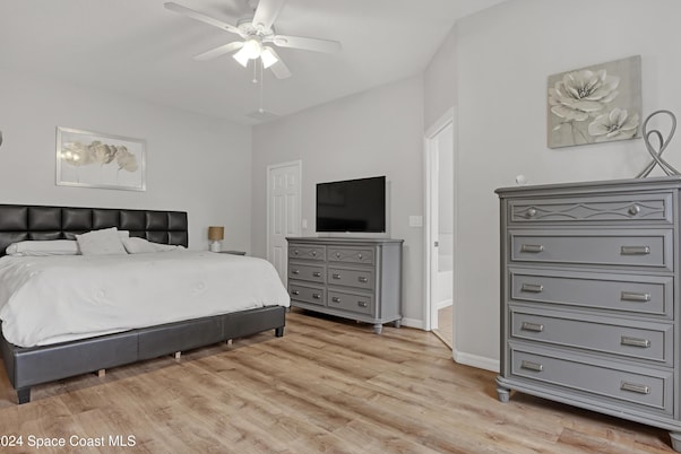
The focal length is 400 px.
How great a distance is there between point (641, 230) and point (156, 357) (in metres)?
3.33

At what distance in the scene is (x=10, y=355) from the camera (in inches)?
94.8

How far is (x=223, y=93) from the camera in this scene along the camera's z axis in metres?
4.90

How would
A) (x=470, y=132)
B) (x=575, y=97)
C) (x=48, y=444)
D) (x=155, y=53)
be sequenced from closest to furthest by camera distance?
1. (x=48, y=444)
2. (x=575, y=97)
3. (x=470, y=132)
4. (x=155, y=53)

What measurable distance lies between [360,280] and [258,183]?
2.86 m

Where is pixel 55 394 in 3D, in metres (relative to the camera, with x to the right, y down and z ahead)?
(-1.79, 1.06, 2.53)

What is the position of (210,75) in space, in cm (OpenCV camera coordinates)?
(-142, -167, 434)

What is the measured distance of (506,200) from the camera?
2419 millimetres

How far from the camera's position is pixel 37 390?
8.51 feet

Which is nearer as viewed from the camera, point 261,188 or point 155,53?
point 155,53

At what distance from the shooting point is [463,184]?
123 inches

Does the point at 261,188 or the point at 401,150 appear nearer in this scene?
the point at 401,150

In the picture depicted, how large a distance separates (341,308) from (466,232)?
1.85 metres

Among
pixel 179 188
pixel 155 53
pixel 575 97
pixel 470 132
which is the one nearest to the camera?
pixel 575 97

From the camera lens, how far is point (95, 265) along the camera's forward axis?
2.87 m

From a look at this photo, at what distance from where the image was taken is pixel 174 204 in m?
5.49

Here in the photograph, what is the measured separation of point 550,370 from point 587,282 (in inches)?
21.6

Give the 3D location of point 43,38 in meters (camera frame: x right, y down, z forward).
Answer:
(-2.63, -1.67, 3.52)

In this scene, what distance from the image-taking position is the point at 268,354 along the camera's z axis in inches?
132

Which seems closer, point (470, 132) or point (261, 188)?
point (470, 132)

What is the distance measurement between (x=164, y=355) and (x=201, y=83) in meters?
3.05

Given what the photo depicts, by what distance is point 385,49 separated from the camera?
3.67 meters

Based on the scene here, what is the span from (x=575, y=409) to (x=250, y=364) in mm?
2220
